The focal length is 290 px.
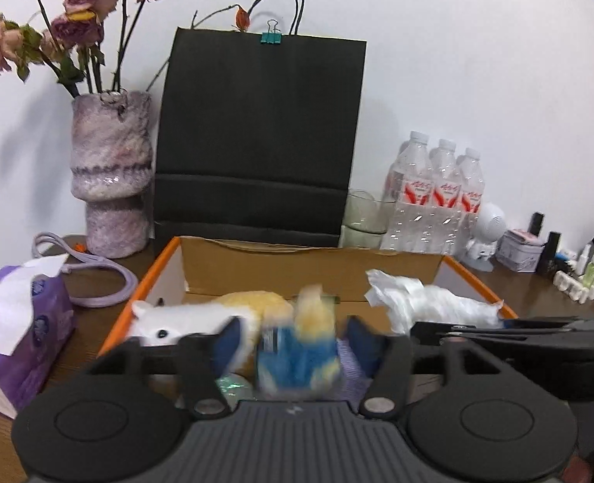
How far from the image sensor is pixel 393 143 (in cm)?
46.9

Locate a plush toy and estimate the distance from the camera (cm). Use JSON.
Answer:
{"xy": [204, 319], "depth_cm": 16.6}

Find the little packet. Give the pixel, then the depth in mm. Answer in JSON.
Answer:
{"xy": [299, 354], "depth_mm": 119}

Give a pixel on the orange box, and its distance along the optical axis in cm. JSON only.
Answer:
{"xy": [150, 285], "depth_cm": 20.9}

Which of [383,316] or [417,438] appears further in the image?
[383,316]

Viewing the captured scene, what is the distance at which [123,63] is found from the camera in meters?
0.358

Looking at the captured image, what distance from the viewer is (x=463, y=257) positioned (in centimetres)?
53.2

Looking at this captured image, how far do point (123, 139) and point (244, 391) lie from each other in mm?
338

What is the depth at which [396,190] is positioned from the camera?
45.9 centimetres

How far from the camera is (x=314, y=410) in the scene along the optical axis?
0.057 meters

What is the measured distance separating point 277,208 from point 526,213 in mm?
625

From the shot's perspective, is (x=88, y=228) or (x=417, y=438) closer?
(x=417, y=438)

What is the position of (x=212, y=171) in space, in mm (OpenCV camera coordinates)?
(-107, -89, 348)

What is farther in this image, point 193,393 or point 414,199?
point 414,199

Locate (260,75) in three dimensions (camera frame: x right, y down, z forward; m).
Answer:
(-0.045, -0.207, 0.318)

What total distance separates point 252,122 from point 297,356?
0.297 m

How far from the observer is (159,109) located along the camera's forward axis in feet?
1.275

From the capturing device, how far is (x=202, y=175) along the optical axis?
34.9cm

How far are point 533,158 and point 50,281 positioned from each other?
86.8cm

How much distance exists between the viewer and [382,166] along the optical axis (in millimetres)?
485
